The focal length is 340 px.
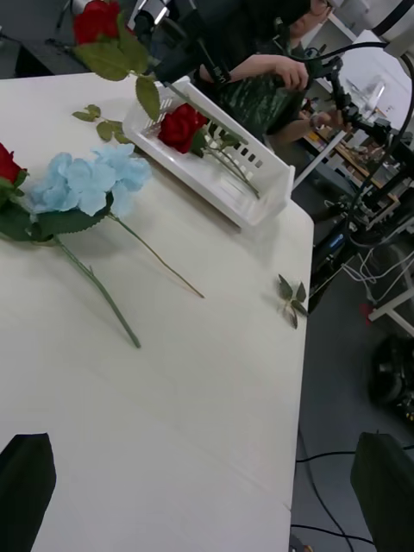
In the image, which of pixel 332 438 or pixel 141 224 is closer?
pixel 141 224

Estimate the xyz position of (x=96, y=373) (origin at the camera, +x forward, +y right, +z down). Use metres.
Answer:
(0.366, -0.118, 0.105)

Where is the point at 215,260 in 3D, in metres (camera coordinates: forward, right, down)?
(0.629, 0.019, -0.028)

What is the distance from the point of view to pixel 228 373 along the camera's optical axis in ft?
1.56

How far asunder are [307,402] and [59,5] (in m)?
3.84

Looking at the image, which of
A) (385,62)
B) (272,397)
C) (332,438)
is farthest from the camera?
(385,62)

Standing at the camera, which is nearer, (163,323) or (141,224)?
(163,323)

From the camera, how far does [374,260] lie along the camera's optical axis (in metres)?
3.54

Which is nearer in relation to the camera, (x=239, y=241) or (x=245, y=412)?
(x=245, y=412)

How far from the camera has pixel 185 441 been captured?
377 mm

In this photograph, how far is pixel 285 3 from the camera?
377 mm

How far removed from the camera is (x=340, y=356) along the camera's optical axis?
2093mm

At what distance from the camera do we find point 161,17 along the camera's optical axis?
1.71m

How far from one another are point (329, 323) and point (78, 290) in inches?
83.76

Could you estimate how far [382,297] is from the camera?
2.98 meters

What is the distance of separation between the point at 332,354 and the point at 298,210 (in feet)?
4.30

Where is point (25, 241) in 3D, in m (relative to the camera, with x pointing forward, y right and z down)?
(0.409, -0.218, -0.043)

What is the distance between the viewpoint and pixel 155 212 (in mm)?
613

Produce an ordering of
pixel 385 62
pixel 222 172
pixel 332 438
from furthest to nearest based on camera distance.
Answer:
pixel 385 62 > pixel 332 438 > pixel 222 172

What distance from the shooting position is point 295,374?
559 mm

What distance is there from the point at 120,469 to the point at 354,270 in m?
3.16

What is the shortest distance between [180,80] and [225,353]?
64.1 centimetres

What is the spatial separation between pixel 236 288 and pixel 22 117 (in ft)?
1.53
